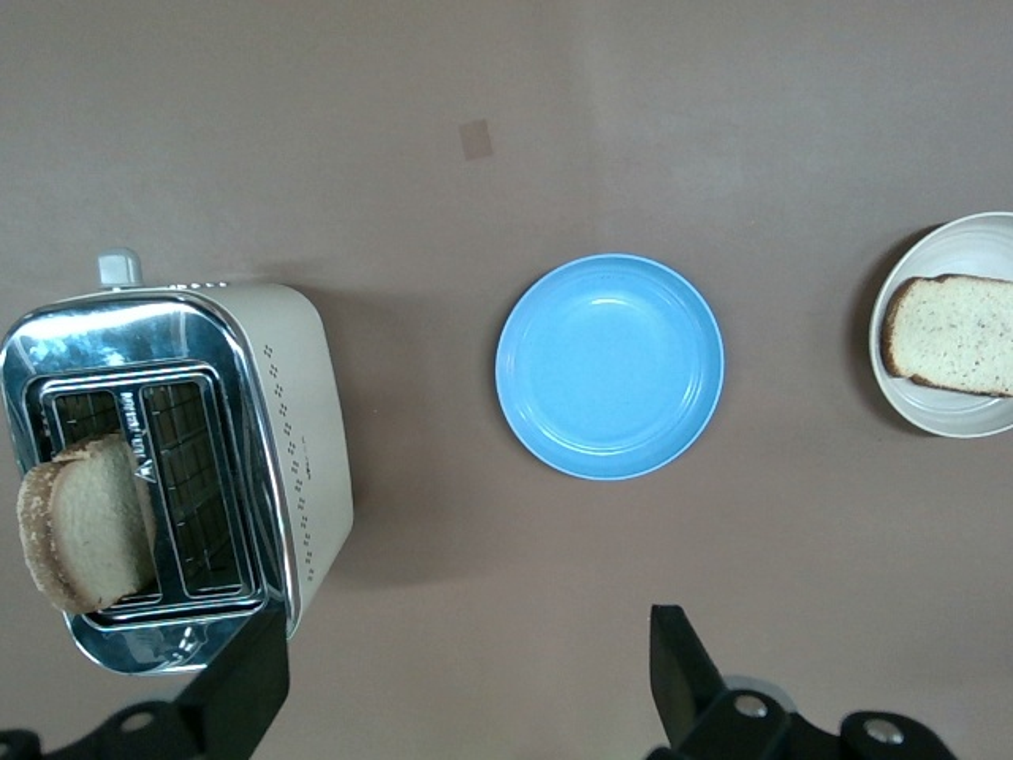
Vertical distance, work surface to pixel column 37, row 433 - 18.3 centimeters.
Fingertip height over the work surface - 39.6 centimeters.
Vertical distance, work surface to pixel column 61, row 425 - 18.1 centimeters.
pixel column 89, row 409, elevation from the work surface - 15.6 centimeters.
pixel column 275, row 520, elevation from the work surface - 18.0 centimeters.
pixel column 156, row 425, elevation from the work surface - 17.4 centimeters.
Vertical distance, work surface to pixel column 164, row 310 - 18.4 centimeters.
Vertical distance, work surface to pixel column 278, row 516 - 17.9 centimeters.
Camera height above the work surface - 54.6 centimeters.
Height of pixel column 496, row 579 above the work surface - 0.0 centimeters.
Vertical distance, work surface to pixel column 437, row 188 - 0.0 centimeters.
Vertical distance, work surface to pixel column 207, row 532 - 15.3 centimeters.
